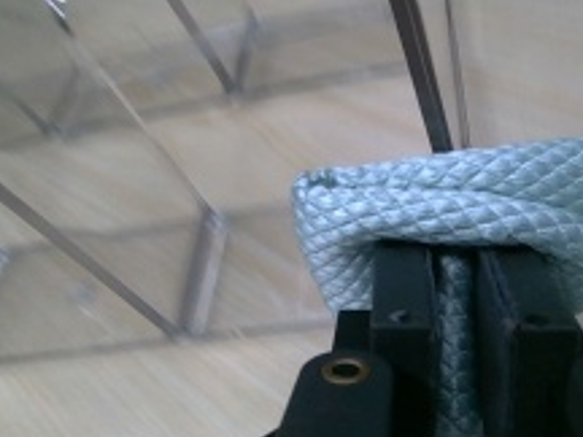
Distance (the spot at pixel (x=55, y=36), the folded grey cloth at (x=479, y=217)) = 296 mm
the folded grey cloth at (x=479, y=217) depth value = 85 mm
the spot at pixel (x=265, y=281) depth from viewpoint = 166 mm
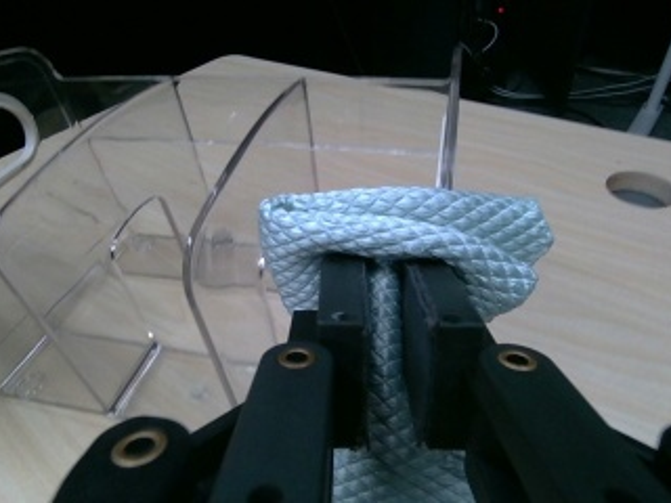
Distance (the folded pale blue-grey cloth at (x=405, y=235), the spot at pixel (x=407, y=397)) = 31 mm
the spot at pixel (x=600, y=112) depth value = 1723 mm
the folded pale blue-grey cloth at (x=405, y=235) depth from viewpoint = 86 mm
